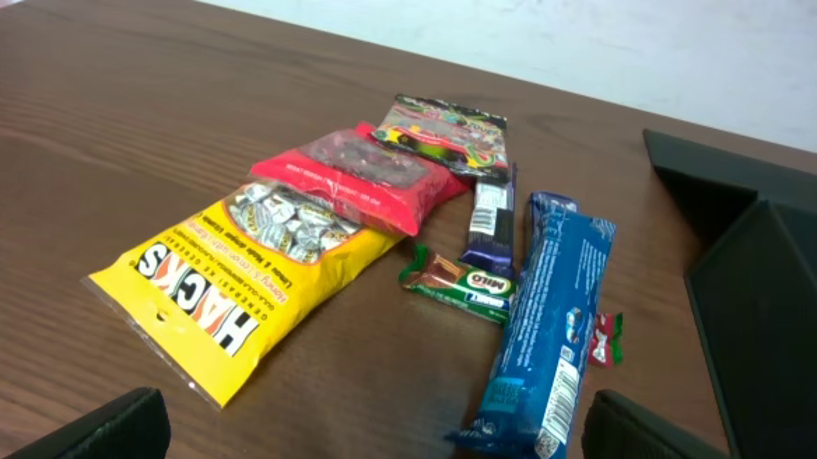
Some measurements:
Identify whether the yellow bag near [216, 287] is left or right of the gripper in the image. Looks like left.
For alignment with the long blue packet near [519, 428], how should the TCP move sideways and vertically in the tool frame? Roughly is fine. Move 65 millimetres to the right and 86 millimetres down.
Is the green Milo bar left or right of the robot hand? That's right.
By how much should the gripper move forward to bring its tips level with the long blue packet near [519, 428]? Roughly is fine. That'd be 74 millimetres.
